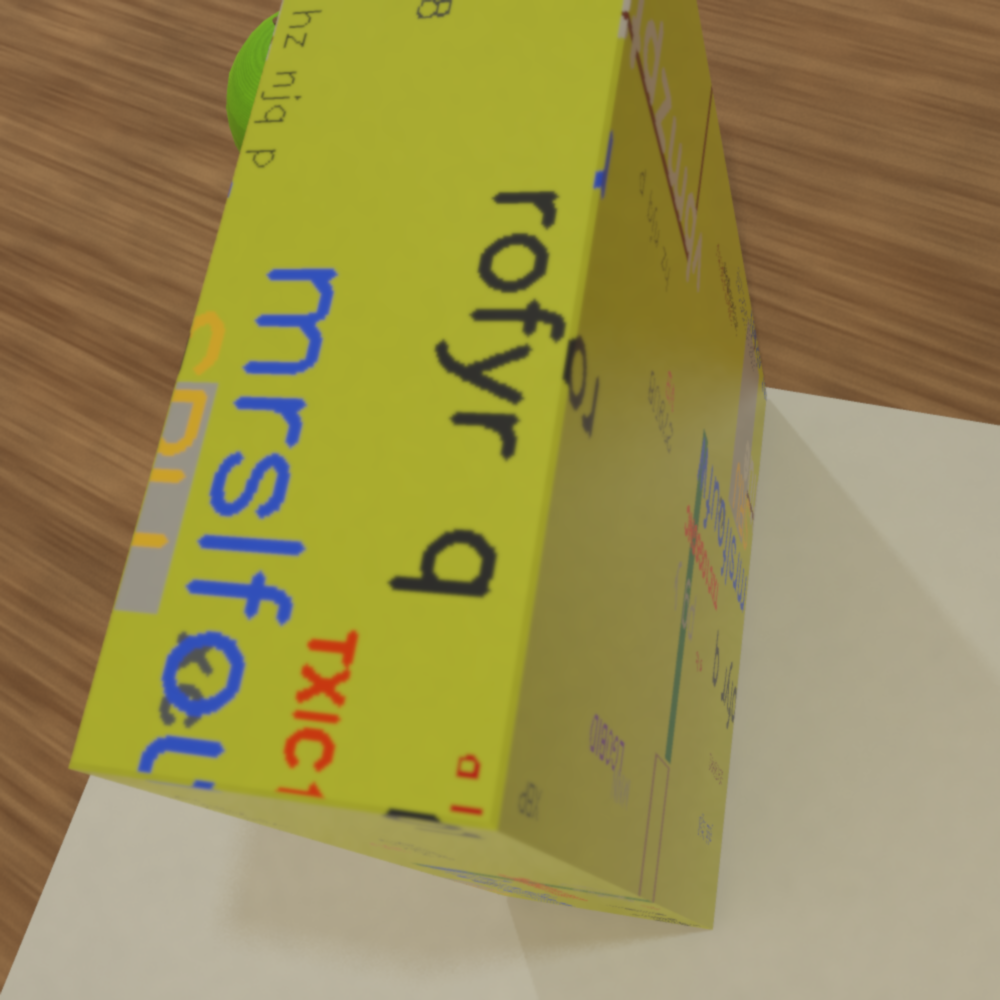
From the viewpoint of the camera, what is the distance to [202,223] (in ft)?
1.522

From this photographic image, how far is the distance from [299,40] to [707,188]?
3.68 inches

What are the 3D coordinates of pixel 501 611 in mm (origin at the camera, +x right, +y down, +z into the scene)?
(0, 13, 146)

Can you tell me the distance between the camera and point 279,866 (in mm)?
359

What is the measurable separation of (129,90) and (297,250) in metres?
0.373

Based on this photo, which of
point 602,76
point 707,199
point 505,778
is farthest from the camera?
point 707,199

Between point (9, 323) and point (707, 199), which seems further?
point (9, 323)

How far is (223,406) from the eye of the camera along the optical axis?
168 mm

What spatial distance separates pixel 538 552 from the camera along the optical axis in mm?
148

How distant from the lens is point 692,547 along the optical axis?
0.836 feet

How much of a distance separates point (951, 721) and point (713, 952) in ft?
0.285

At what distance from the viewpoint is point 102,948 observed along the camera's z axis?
36.5 centimetres

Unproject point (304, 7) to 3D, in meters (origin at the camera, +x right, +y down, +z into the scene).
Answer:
(-0.031, -0.077, 0.193)

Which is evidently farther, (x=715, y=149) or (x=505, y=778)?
(x=715, y=149)

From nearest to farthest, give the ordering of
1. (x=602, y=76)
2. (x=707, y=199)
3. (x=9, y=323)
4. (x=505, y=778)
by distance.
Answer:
(x=505, y=778) → (x=602, y=76) → (x=707, y=199) → (x=9, y=323)

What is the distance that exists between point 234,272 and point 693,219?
0.319 feet

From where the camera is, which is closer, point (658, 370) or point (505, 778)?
point (505, 778)

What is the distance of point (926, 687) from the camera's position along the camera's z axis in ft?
1.077

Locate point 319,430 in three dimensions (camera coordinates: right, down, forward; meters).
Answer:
(-0.024, -0.009, 0.163)

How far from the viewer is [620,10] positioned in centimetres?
17.5

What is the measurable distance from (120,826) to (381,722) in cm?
26.5

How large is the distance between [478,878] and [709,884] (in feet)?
0.251

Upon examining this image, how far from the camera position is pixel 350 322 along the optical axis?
168mm
